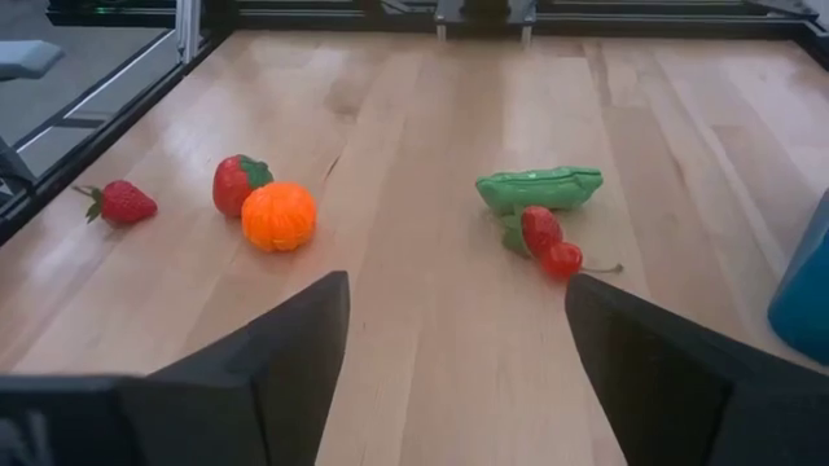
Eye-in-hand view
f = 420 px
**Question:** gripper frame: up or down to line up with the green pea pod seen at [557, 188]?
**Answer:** down

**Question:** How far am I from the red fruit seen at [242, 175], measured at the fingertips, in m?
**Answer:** 0.252

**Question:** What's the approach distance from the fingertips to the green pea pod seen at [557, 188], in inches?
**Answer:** 7.9

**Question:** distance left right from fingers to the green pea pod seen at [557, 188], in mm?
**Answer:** 93 right

